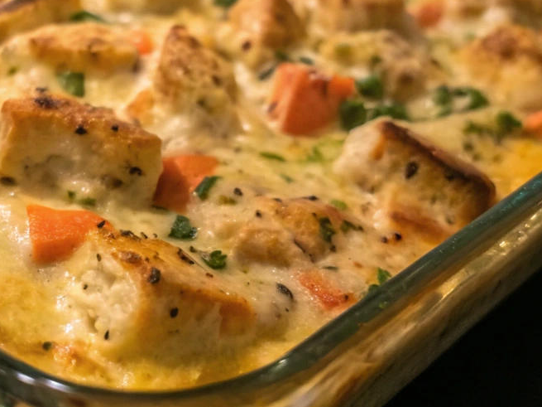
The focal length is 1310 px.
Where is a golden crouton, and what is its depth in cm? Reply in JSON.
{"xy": [153, 297], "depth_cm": 28.7}
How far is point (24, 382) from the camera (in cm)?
26.2
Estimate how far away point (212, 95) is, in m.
0.372
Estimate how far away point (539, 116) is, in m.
0.399
